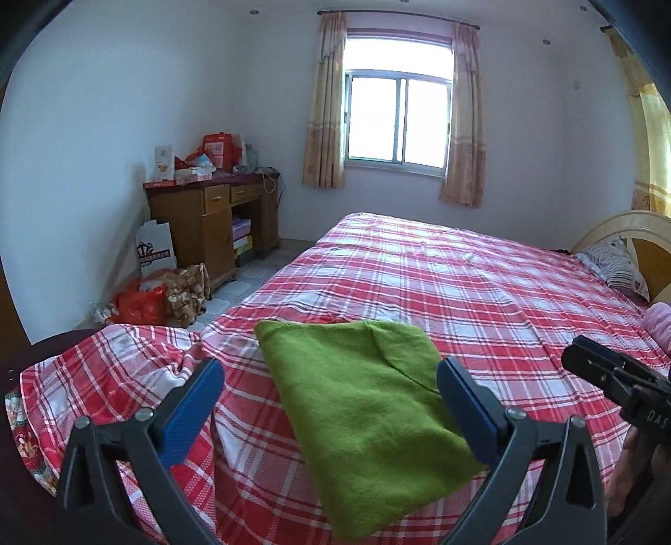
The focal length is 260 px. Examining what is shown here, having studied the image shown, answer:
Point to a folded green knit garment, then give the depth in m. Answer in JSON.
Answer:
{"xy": [369, 411], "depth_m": 0.233}

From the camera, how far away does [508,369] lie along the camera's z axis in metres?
0.33

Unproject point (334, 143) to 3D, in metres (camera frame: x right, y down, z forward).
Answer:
(0.051, -1.211, 1.943)

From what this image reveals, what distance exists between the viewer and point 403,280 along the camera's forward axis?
60.5 cm

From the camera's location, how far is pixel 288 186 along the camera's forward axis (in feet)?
7.41

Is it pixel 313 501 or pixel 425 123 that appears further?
pixel 425 123

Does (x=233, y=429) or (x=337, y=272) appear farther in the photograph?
(x=337, y=272)

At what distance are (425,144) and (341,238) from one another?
170.3cm

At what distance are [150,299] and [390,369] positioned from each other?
4.508ft

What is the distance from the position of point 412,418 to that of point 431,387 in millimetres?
57

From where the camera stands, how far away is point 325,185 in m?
2.11

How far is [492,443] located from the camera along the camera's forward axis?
5.4 centimetres

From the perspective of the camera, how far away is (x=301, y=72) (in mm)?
1778

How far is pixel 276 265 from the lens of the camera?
2.09 metres

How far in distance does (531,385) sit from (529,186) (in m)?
2.29

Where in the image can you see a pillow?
(617, 264)

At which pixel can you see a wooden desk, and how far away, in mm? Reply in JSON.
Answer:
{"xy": [210, 222], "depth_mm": 1430}

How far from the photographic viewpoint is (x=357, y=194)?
216.7 cm

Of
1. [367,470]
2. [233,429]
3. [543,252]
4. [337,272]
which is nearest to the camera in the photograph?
[367,470]

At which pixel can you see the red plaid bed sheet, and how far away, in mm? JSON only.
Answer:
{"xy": [461, 285], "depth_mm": 611}

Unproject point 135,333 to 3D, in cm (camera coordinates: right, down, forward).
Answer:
(-31.4, 7.7, 32.8)
